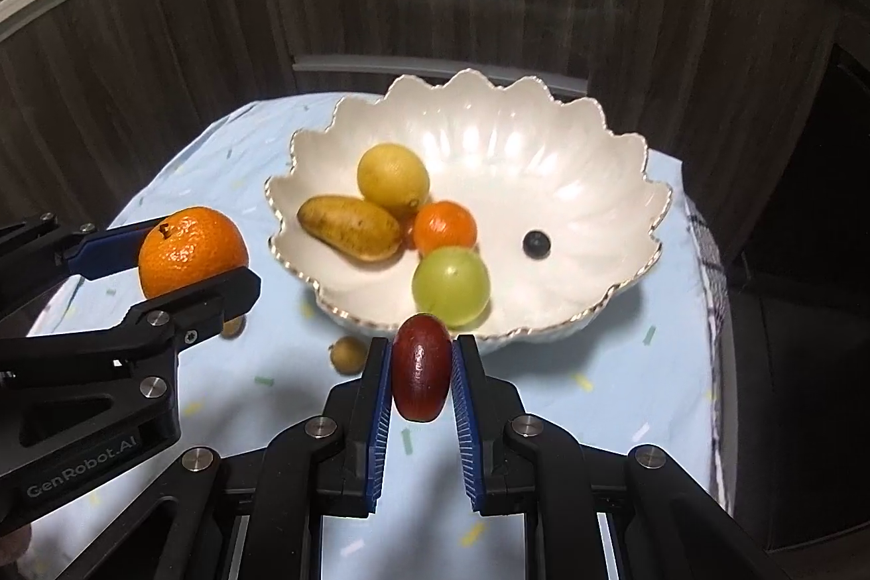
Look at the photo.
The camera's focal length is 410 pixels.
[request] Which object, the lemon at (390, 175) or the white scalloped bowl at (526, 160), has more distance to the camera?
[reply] The white scalloped bowl
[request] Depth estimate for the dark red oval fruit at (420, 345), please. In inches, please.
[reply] ~4.4 inches
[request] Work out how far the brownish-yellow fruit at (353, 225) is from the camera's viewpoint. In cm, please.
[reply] ~27.3 centimetres
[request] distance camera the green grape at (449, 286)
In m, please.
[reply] ~0.235 metres
